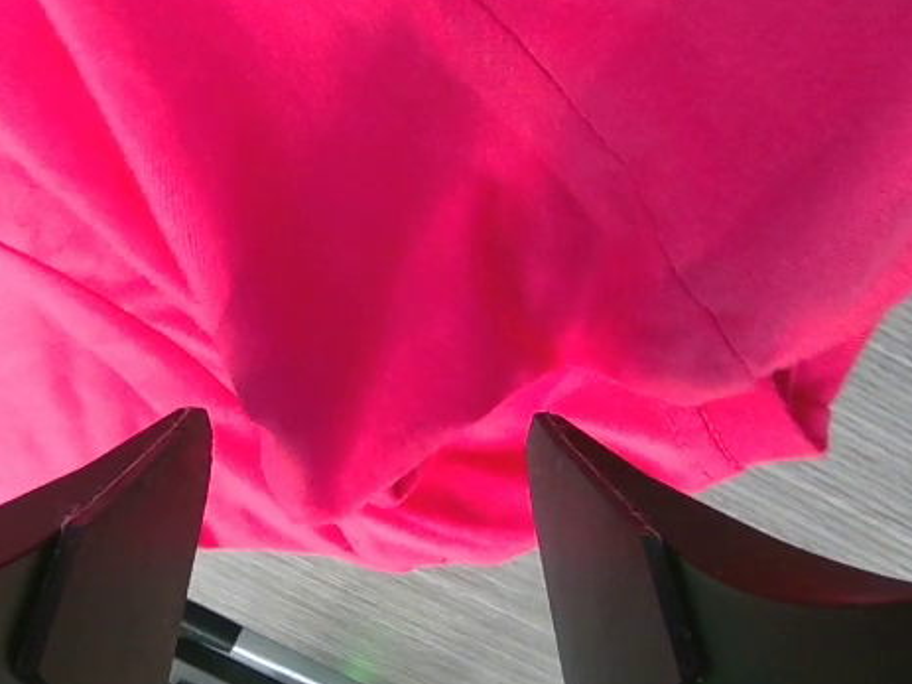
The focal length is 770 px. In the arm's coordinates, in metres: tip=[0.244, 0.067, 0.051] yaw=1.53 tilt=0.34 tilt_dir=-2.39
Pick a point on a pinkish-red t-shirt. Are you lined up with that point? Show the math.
Pinkish-red t-shirt: at (383, 162)
Spot straight below the gripper: (364, 427)
Gap right in the image ~ -0.004 m
Gap up in the image ~ 0.043 m
Image right, in the arm's axes = (cos(yaw), sin(yaw)) = (cos(1.53), sin(1.53)) = (0.041, 0.999)
Image up, in the arm's axes = (-sin(yaw), cos(yaw)) = (-0.999, 0.041)
Move = gap right * image right + gap up * image up = -0.004 * (0.041, 0.999) + 0.043 * (-0.999, 0.041) = (-0.043, -0.002) m
New position = tip + move = (0.244, 0.067) + (-0.043, -0.002) = (0.201, 0.065) m
Distance to move = sqrt((-0.043)**2 + (-0.002)**2) = 0.043 m
Lined up (within 0.02 m)? 0.043 >= 0.02, so no
